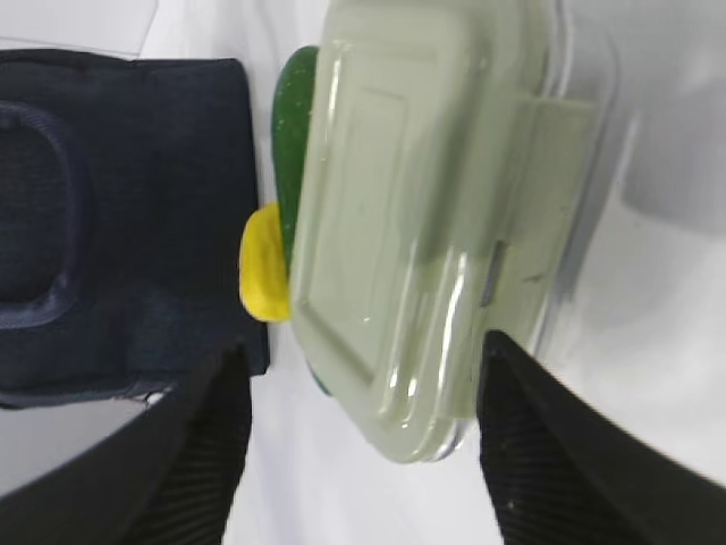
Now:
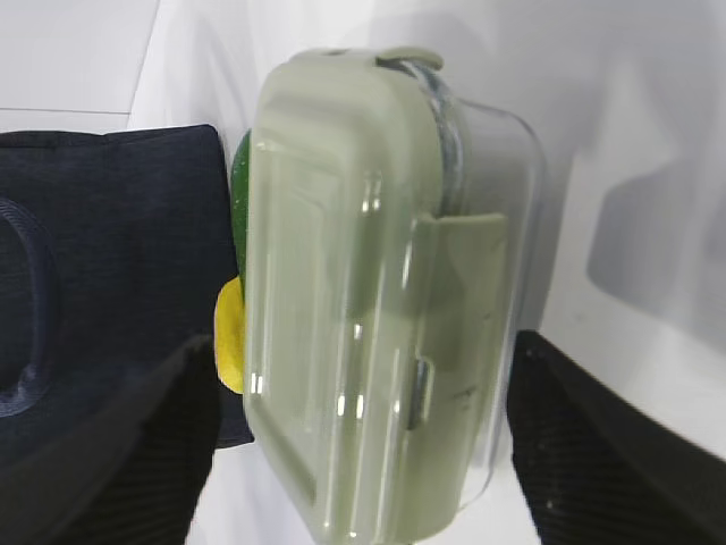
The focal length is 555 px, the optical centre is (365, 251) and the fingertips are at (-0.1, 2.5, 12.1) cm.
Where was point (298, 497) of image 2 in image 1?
[350, 386]
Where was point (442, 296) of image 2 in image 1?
[531, 179]
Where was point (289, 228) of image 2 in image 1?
[361, 127]
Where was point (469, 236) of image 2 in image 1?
[563, 119]
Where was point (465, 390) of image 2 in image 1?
[534, 275]
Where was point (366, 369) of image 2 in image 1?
[445, 247]
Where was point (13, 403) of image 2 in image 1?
[43, 312]
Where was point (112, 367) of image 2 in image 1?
[136, 289]
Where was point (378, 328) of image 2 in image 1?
[463, 208]
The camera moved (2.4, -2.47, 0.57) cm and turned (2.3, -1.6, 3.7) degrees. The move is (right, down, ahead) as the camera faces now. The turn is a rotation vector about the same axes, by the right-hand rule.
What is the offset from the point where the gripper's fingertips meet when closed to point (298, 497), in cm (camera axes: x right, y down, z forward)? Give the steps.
Same point in image 1: (350, 386)
Lens distortion: small
Without the rotation = (350, 386) rotated by (-2.3, 1.6, -3.7) degrees = (375, 410)
Disparity in y = 410 − 497 = -87 px
Pixels from centre = 410 − 251 = 159 px
Depth = (focal length × move down − pixels from centre × move ahead) / disparity = (555 × (-2.47) − 159 × 0.57) / (-87) = (-1370.85 − 90.63) / (-87) = -1461.48 / (-87) = 16.8 cm
Right of the camera = (x − centre x) × depth / focal length = (298 − 365) × 16.8 / 555 = -2.0 cm
Down from the camera = (y − centre y) × depth / focal length = (497 − 251) × 16.8 / 555 = 7.4 cm
Offset = (right, down, depth) − fingertips = (-2.0, 7.4, 16.8) − (-0.1, 2.5, 12.1) = (-1.9, 4.9, 4.7) cm
Between the fingers? no
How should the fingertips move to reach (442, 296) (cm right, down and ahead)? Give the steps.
Same point in image 1: (531, 179)
Lens distortion: small
Without the rotation = (531, 179) rotated by (-2.3, 1.6, -3.7) degrees = (543, 190)
Disparity in y = 190 − 296 = -106 px
Pixels from centre = 190 − 251 = -61 px
Depth = (focal length × move down − pixels from centre × move ahead) / disparity = (555 × (-2.47) − (-61) × 0.57) / (-106) = (-1370.85 − (-34.77)) / (-106) = -1336.08 / (-106) = 12.6 cm
Right of the camera = (x − centre x) × depth / focal length = (442 − 365) × 12.6 / 555 = 1.7 cm
Down from the camera = (y − centre y) × depth / focal length = (296 − 251) × 12.6 / 555 = 1.0 cm
Offset = (right, down, depth) − fingertips = (1.7, 1.0, 12.6) − (-0.1, 2.5, 12.1) = (1.8, -1.5, 0.5) cm
Between the fingers? maybe
